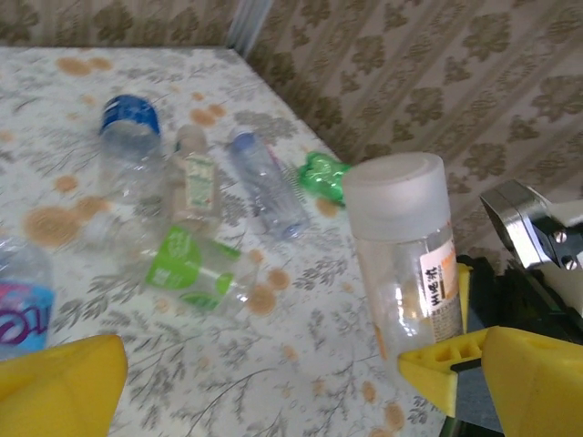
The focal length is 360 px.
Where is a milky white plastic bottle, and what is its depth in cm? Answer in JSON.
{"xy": [395, 193], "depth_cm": 18.3}
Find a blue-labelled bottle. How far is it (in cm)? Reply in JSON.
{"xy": [278, 207], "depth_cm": 46.1}
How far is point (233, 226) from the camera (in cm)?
45.0
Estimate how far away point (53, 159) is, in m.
0.381
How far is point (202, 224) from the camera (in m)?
0.370
